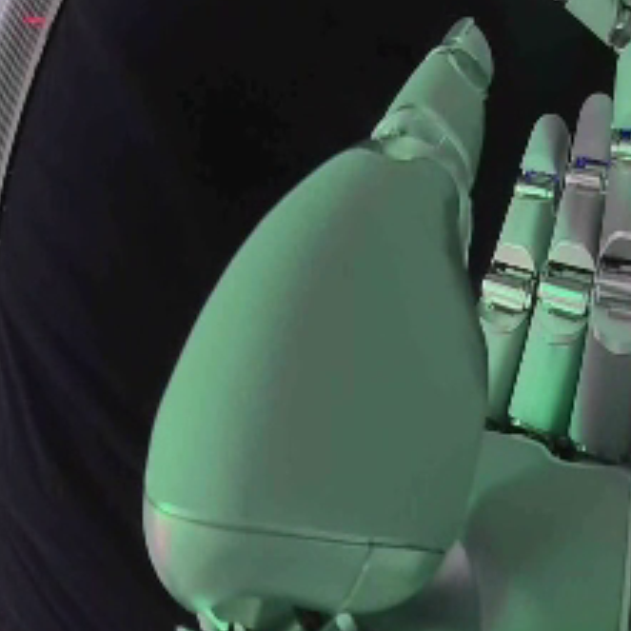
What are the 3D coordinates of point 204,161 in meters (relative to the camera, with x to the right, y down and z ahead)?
(-0.221, -0.223, 0.719)

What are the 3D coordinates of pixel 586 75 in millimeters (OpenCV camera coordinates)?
(414, -291, 448)

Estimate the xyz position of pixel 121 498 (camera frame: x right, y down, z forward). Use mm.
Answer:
(-447, 339, 839)

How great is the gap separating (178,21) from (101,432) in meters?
0.74

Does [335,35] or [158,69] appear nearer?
[335,35]

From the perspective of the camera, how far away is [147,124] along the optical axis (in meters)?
0.78

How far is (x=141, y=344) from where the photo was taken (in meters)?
0.79

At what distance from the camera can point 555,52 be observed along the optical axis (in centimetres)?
46.5

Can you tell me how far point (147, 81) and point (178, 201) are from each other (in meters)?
0.25

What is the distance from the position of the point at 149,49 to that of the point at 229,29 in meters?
0.23

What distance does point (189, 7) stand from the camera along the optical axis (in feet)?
2.40

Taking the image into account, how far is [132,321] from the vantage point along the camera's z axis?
80.0cm

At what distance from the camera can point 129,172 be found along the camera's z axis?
0.80 meters

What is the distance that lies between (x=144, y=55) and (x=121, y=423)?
0.64 m

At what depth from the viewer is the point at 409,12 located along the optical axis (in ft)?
1.82

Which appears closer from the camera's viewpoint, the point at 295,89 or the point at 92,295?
the point at 295,89

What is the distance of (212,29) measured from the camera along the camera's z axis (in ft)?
2.32

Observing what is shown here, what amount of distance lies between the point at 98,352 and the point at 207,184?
409 mm

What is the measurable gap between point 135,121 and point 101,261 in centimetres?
25.3

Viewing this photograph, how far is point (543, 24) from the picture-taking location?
467mm
